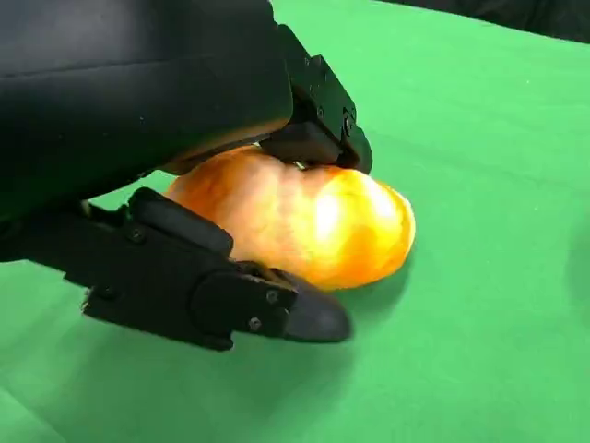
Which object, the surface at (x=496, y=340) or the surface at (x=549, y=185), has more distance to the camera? The surface at (x=549, y=185)
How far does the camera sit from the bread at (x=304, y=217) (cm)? ~12.6 centimeters
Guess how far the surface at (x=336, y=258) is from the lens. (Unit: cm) ~12.7 centimeters
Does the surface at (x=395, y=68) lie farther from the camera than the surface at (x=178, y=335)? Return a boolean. True
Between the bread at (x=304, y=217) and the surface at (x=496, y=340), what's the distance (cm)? ~8.9 centimeters
